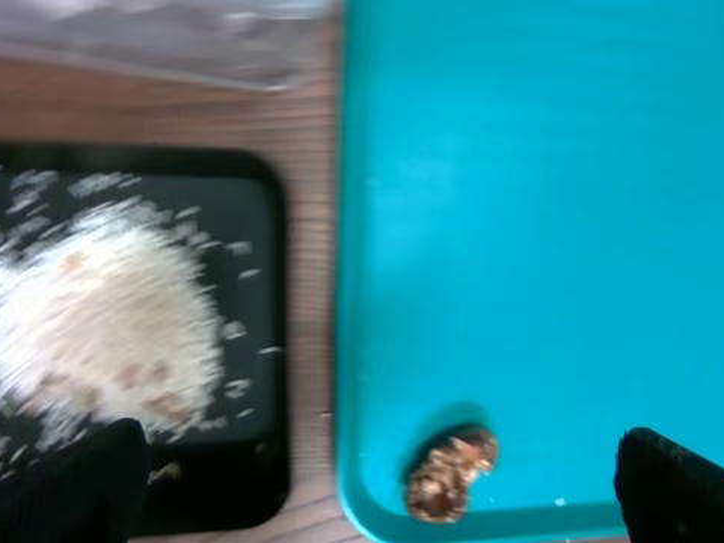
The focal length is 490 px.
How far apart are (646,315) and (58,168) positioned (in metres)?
0.349

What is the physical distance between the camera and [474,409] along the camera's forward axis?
0.295 meters

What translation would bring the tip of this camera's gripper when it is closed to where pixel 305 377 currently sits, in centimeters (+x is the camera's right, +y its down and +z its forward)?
(-3.5, 2.7, 18.6)

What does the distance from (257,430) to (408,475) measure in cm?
9.4

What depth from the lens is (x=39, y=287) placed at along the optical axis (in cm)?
25.6

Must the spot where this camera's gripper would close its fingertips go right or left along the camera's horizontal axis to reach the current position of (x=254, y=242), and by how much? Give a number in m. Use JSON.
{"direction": "left", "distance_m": 0.062}

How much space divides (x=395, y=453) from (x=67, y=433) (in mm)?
179

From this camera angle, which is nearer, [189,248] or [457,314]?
[189,248]

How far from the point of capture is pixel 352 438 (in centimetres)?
27.9

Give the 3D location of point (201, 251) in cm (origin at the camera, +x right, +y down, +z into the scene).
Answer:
(-8.5, -1.1, 26.6)

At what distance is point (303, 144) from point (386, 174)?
0.160 ft

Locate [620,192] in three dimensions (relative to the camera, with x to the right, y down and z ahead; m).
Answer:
(0.160, -0.049, 0.295)

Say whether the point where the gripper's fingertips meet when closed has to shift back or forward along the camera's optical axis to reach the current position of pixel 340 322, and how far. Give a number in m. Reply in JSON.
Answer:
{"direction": "forward", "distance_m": 0.185}

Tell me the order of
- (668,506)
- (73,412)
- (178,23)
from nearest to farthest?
(668,506)
(178,23)
(73,412)

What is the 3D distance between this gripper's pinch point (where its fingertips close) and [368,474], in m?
0.212

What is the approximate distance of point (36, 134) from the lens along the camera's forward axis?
254 millimetres

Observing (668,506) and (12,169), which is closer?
(668,506)

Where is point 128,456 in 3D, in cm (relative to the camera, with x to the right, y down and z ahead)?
(-4.2, 3.4, 9.0)

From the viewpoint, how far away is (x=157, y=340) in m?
0.265

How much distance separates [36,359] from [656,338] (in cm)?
36.2

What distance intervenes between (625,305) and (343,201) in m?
0.190

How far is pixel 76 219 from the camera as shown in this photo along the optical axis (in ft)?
0.841

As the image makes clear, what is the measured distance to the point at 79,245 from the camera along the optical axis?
0.257 meters

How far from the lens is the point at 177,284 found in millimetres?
265

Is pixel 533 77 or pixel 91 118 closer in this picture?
pixel 91 118

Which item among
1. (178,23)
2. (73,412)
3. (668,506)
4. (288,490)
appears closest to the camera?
(668,506)

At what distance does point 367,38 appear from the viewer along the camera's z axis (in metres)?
0.267
